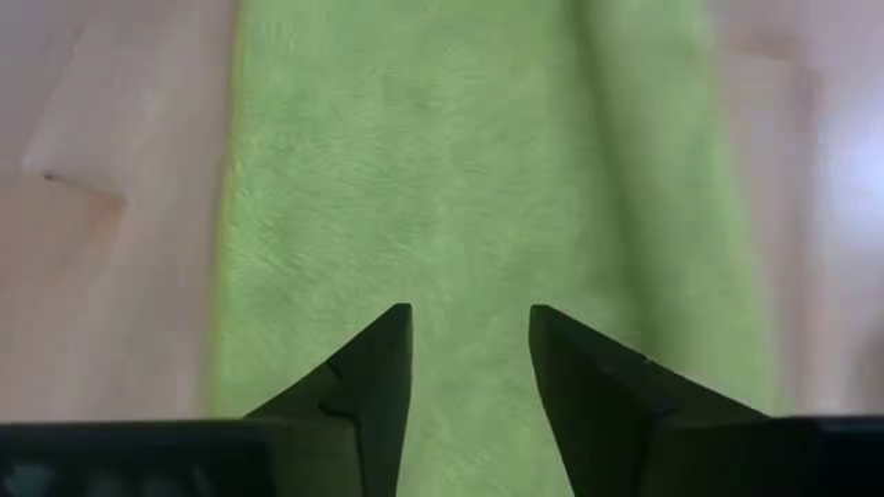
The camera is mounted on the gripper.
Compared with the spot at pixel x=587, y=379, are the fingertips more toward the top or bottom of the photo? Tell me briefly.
The fingertips are nearer the top of the photo than the spot at pixel x=587, y=379.
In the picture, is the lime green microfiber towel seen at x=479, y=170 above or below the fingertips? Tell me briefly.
The lime green microfiber towel seen at x=479, y=170 appears above the fingertips in the picture.
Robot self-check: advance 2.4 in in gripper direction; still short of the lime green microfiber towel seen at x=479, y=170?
yep
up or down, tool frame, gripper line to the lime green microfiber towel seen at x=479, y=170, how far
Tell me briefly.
Just 0.9 in up.
